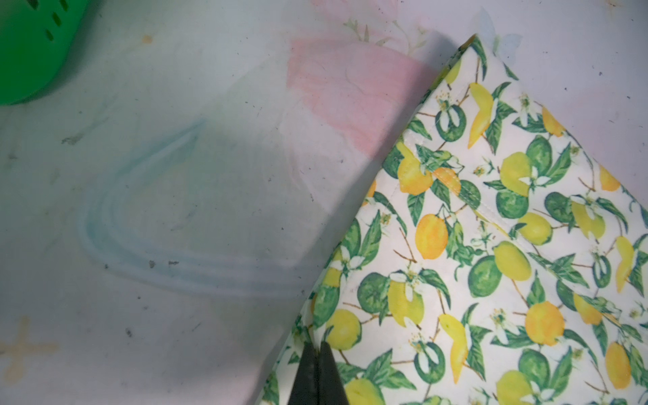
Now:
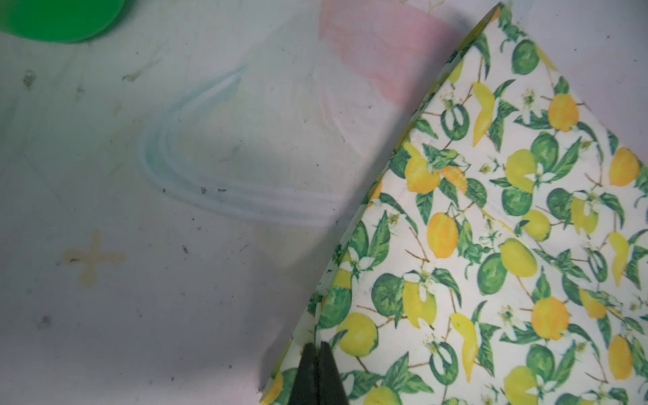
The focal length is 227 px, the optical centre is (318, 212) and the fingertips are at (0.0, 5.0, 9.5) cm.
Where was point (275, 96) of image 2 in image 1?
[236, 153]
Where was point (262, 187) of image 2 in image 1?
[219, 257]
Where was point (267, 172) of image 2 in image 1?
[224, 239]
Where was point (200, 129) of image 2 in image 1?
[150, 195]
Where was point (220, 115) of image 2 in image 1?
[173, 178]
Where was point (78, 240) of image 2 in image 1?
[4, 331]
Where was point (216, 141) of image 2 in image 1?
[168, 207]
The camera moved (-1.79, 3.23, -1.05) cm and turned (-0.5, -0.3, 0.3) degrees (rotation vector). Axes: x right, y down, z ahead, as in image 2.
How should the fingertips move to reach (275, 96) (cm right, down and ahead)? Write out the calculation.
In image 1: (236, 153)
Lens distortion: small
With the camera's turn undone = (236, 153) rotated by (0.5, 0.3, -0.3) degrees = (237, 151)
Disparity in y = 151 - 96 = 55 px
Pixels from centre = 151 - 212 = -61 px
Depth = (focal length * move down - pixels from centre * move ahead) / disparity = (227 * 3.23 - (-61) * (-1.05)) / 55 = (733.21 - 64.05) / 55 = 669.16 / 55 = 12.2 cm
Right of the camera: about -2.3 cm
Down from the camera: about -5.9 cm
From the fingertips = (right, down, depth) - fingertips = (-2.3, -5.9, 12.2) - (0.0, 5.0, 9.5) = (-2.3, -10.9, 2.7) cm
Between the fingers? no
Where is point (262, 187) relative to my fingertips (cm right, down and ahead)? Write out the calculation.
In image 1: (219, 257)
Lens distortion: small
With the camera's turn undone = (219, 257) rotated by (0.5, 0.3, -0.3) degrees = (221, 255)
Disparity in y = 255 - 187 = 68 px
Pixels from centre = 255 - 212 = 43 px
Depth = (focal length * move down - pixels from centre * move ahead) / disparity = (227 * 3.23 - 43 * (-1.05)) / 68 = (733.21 - (-45.15)) / 68 = 778.36 / 68 = 11.4 cm
Right of the camera = (x - centre x) * depth / focal length = (262 - 318) * 11.4 / 227 = -2.8 cm
Down from the camera = (y - centre y) * depth / focal length = (187 - 212) * 11.4 / 227 = -1.3 cm
From the fingertips = (right, down, depth) - fingertips = (-2.8, -1.3, 11.4) - (0.0, 5.0, 9.5) = (-2.8, -6.3, 1.9) cm
Between the fingers? no
